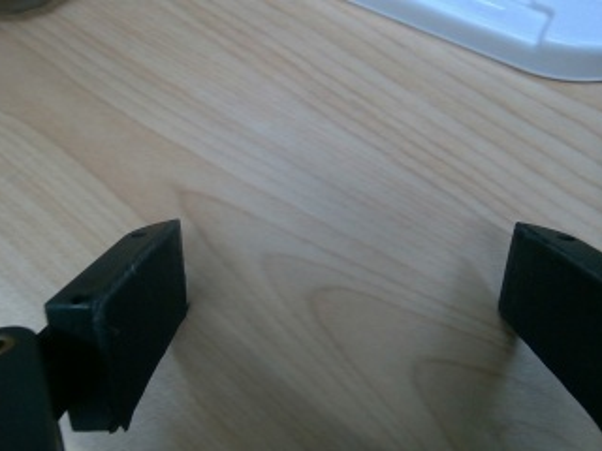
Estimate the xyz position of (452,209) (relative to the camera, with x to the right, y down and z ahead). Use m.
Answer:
(0.042, -0.004, 0.112)

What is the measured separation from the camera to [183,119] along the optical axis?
0.410 ft

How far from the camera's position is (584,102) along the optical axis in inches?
5.02

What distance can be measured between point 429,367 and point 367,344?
0.015 m

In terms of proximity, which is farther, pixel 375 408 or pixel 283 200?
pixel 283 200

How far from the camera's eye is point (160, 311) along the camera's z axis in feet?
0.252

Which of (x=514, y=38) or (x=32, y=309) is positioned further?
(x=514, y=38)

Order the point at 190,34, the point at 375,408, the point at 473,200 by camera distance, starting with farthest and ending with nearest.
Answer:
1. the point at 190,34
2. the point at 473,200
3. the point at 375,408

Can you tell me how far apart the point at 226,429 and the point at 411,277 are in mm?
57

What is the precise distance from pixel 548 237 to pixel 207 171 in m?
0.086

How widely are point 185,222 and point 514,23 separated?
0.386ft

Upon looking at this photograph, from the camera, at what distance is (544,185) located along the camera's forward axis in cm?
11.6

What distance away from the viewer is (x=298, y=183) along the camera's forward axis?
11.6cm

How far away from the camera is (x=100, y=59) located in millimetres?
135

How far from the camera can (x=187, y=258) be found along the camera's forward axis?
4.21 inches

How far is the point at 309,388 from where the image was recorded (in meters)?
0.094

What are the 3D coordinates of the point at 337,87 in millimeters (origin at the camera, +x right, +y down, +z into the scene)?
(12, -44, 130)

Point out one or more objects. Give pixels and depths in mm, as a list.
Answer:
- lid [565, 31]: 124 mm
